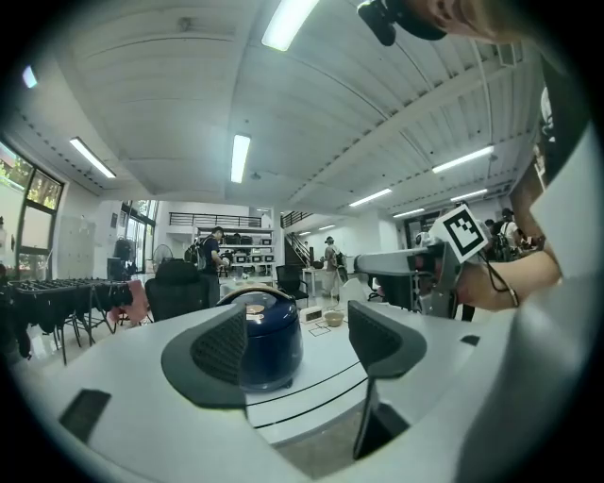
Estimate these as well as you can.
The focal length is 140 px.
In the comparison between the spot at (338, 109) and the spot at (411, 208), the closer to the camera is the spot at (338, 109).
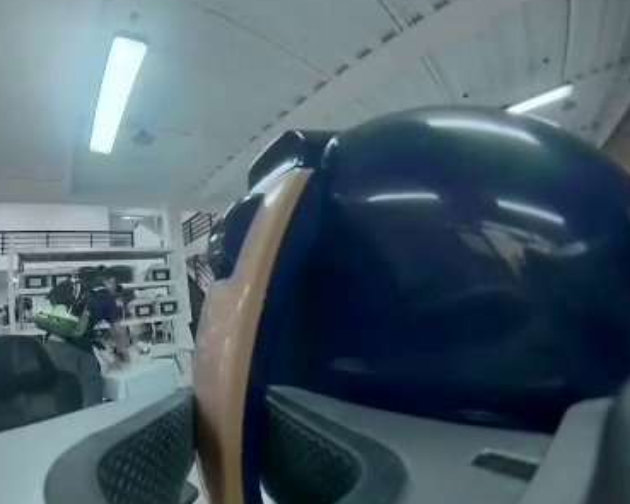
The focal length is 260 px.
In the comparison between the spot at (168, 130) and the spot at (229, 427), the closer to the camera is the spot at (229, 427).
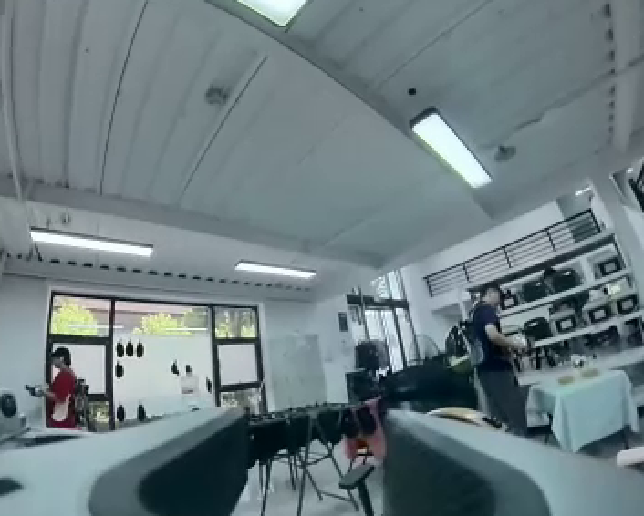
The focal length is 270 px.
In the comparison between the spot at (508, 130) and the spot at (99, 303), the closer to the camera is the spot at (508, 130).
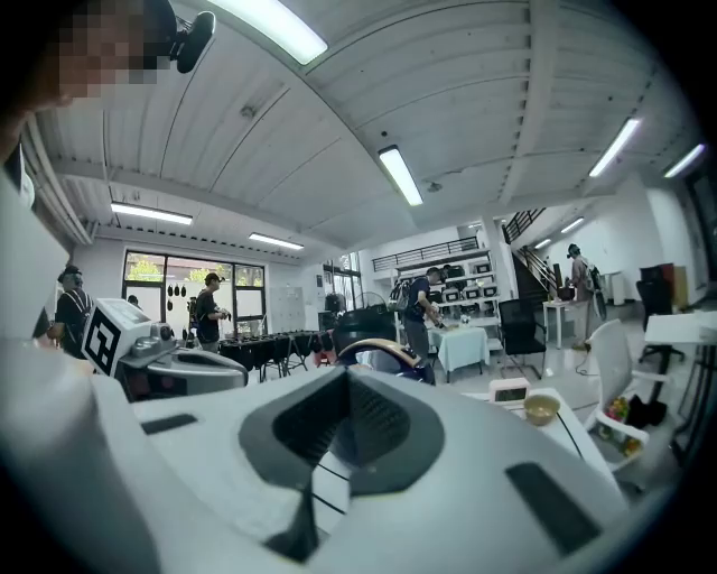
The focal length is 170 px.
In the comparison between the spot at (234, 324) and the spot at (313, 163), the closer to the camera is the spot at (313, 163).
